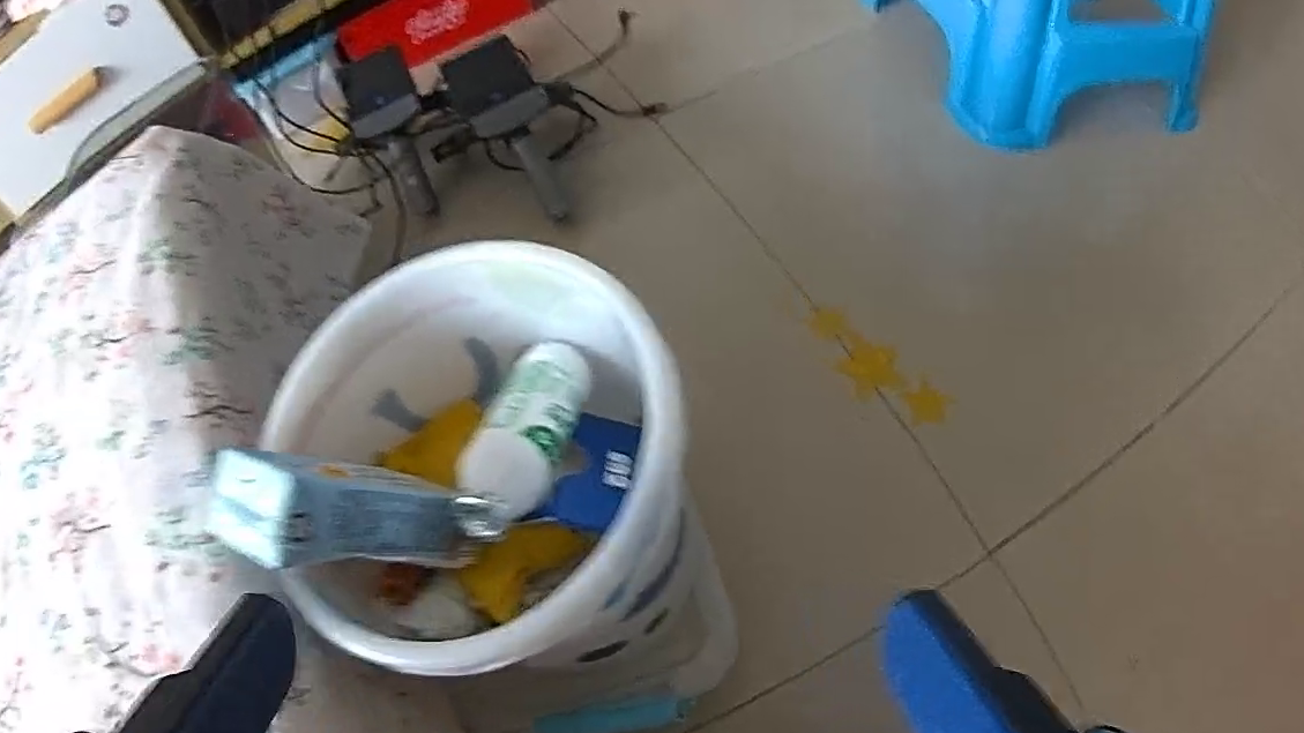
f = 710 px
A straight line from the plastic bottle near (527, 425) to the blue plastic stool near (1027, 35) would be 65 cm long.
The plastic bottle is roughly 4 cm across.
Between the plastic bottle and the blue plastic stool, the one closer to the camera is the plastic bottle.
